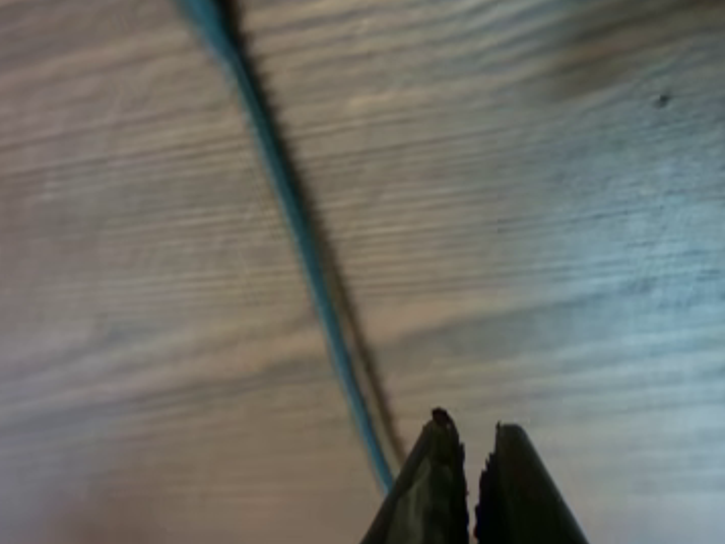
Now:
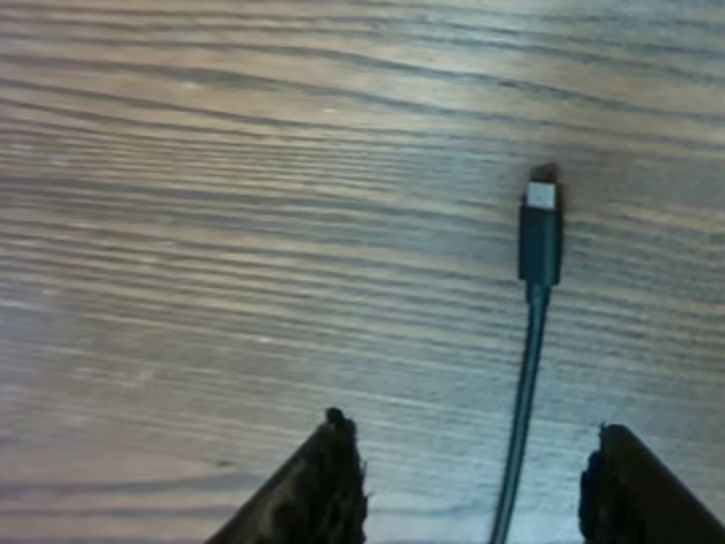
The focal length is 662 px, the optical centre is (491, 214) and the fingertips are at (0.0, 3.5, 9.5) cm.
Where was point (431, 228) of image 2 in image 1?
[92, 10]
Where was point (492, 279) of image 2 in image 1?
[179, 48]
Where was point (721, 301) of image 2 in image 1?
out of view
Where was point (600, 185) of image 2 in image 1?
out of view
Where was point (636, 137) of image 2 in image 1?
out of view
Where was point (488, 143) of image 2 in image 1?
out of view
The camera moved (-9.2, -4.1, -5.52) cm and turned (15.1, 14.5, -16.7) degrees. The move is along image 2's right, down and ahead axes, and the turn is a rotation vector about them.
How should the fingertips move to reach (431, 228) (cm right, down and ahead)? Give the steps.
Match in image 1: (92, 10)
Lens distortion: small
Without the rotation = (92, 10) rotated by (-15.1, -14.5, 16.7) degrees = (-71, 26)
Parallax in x = -71 - 431 = -502 px
Pixels from centre = -71 - 491 = -562 px
Depth = (focal length * move right - pixels from centre * move ahead) / parallax = (662 * (-9.2) - (-562) * (-5.52)) / (-502) = (-6090.4 - 3102.24) / (-502) = -9192.64 / (-502) = 18.3 cm
Right of the camera = (x - centre x) * depth / focal length = (431 - 491) * 18.3 / 662 = -1.7 cm
Down from the camera = (y - centre y) * depth / focal length = (228 - 214) * 18.3 / 662 = 0.4 cm
From the fingertips = (right, down, depth) - fingertips = (-1.7, 0.4, 18.3) - (0.0, 3.5, 9.5) = (-1.7, -3.1, 8.8) cm
Between the fingers? no
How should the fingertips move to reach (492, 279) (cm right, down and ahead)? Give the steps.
Match in image 1: (179, 48)
Lens distortion: small
Without the rotation = (179, 48) rotated by (-15.1, -14.5, 16.7) degrees = (14, 96)
Parallax in x = 14 - 492 = -478 px
Pixels from centre = 14 - 491 = -477 px
Depth = (focal length * move right - pixels from centre * move ahead) / parallax = (662 * (-9.2) - (-477) * (-5.52)) / (-478) = (-6090.4 - 2633.04) / (-478) = -8723.44 / (-478) = 18.2 cm
Right of the camera = (x - centre x) * depth / focal length = (492 - 491) * 18.2 / 662 = 0.0 cm
Down from the camera = (y - centre y) * depth / focal length = (279 - 214) * 18.2 / 662 = 1.8 cm
From the fingertips = (right, down, depth) - fingertips = (0.0, 1.8, 18.2) - (0.0, 3.5, 9.5) = (0.0, -1.7, 8.7) cm
Between the fingers? no
